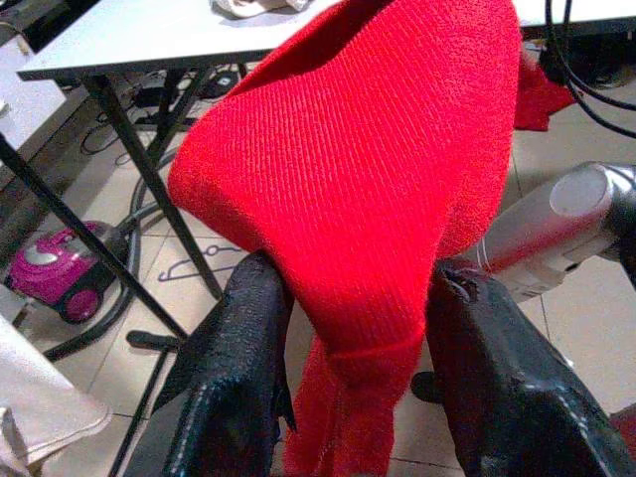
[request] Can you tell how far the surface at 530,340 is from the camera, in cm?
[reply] 6 centimeters.
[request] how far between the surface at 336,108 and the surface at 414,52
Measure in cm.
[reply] 2 centimeters.
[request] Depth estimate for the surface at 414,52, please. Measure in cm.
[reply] 8 centimeters.
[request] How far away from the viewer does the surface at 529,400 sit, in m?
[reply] 0.06 meters.
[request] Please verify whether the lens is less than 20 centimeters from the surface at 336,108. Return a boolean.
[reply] True
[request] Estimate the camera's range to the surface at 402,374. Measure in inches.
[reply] 3 inches.
